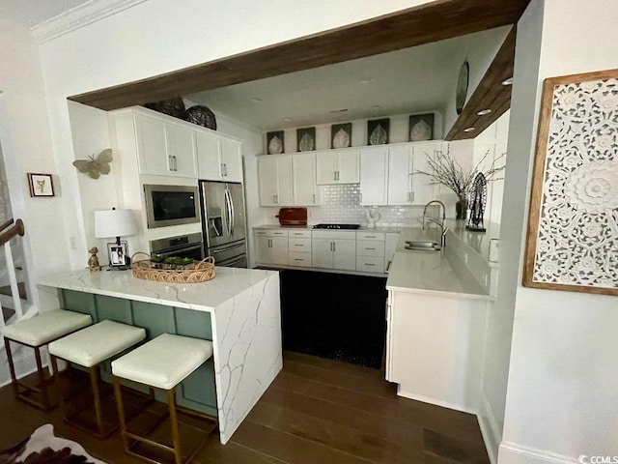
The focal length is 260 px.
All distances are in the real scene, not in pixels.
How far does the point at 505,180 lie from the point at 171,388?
196 cm

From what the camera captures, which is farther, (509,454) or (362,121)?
(362,121)

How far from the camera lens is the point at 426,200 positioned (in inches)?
164

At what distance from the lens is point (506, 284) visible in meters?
1.32

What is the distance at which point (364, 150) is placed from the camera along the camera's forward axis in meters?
4.39

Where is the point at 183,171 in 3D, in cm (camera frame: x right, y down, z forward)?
(-138, -67, 292)

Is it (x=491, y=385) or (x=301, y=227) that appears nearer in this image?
(x=491, y=385)

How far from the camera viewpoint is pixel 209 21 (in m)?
1.54

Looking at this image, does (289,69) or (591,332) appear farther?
(289,69)

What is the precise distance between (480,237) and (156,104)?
3315 millimetres

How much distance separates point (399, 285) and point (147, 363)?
1.49 metres

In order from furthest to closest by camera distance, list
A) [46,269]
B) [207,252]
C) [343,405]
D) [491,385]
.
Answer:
[207,252] > [46,269] > [343,405] > [491,385]

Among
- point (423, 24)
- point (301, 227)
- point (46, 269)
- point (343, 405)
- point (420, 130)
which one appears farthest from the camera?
point (301, 227)

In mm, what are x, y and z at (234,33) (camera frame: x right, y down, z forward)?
(-421, -1115, 1484)

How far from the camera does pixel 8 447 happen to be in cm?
150

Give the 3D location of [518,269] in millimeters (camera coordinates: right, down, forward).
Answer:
(938, 167, 1186)

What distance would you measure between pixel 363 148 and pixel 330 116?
754mm

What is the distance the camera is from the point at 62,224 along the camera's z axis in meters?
2.25

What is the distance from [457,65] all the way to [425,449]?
3176mm

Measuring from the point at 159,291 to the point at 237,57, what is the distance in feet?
4.81

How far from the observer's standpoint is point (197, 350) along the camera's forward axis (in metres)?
1.42

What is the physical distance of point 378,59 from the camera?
2.49 meters

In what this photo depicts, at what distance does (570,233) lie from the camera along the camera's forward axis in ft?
3.54
